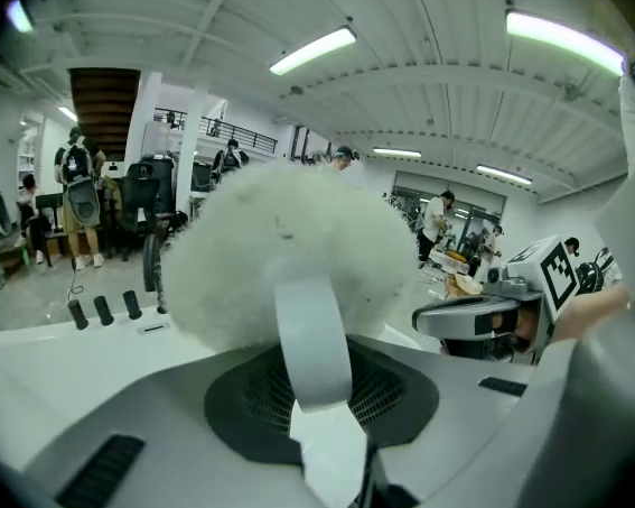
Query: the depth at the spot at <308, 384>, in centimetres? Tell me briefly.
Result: The distance from the camera to the spot at <308, 384> is 7.0 cm.
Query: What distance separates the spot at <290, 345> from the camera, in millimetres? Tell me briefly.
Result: From the viewpoint of this photo, the spot at <290, 345> is 74 mm away.
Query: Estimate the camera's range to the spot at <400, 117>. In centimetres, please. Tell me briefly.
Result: From the lens, the spot at <400, 117> is about 255.1 cm away.
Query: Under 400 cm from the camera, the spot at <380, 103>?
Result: Yes.
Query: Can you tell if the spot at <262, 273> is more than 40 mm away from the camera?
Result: Yes.
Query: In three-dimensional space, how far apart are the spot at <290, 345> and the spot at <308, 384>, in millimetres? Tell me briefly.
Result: The spot at <290, 345> and the spot at <308, 384> are 22 mm apart.
